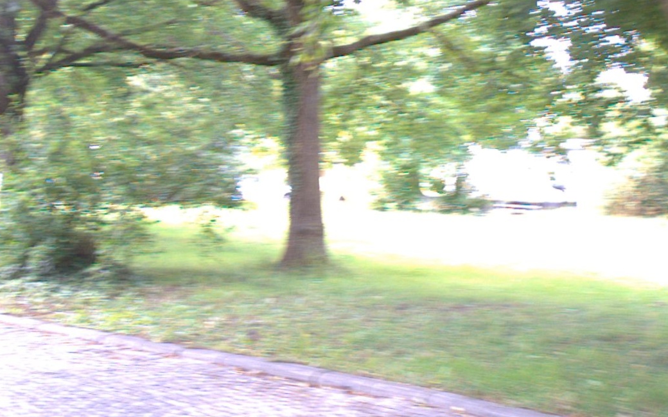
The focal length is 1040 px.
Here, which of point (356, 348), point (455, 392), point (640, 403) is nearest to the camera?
point (640, 403)

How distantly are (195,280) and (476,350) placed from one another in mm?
5365

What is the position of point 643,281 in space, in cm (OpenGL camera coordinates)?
(471, -106, -1559)

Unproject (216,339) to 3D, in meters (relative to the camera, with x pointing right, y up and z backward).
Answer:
(-1.02, -1.08, -9.06)

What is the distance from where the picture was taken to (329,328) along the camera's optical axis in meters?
9.58

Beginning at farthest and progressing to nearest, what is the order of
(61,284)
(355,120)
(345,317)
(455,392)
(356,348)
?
(355,120) > (61,284) > (345,317) > (356,348) > (455,392)

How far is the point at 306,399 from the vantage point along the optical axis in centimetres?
697

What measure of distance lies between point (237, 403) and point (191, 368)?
1.22 metres

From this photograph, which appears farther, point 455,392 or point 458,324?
point 458,324

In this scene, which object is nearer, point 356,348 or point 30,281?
point 356,348

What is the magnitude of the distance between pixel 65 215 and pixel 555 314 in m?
6.27

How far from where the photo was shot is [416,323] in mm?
10154

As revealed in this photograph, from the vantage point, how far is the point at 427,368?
7585 millimetres

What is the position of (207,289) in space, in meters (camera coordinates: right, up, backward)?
(-1.48, -0.91, -12.31)

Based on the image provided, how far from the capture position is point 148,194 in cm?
1412

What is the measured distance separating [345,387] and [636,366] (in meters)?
2.15

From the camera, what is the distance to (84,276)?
41.1ft

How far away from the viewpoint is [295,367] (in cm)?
793

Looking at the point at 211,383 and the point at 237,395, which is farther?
the point at 211,383

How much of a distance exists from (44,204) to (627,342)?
24.7 feet

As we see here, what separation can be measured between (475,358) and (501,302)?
3.97 m

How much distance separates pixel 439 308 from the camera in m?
11.4

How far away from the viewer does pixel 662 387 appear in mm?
6626
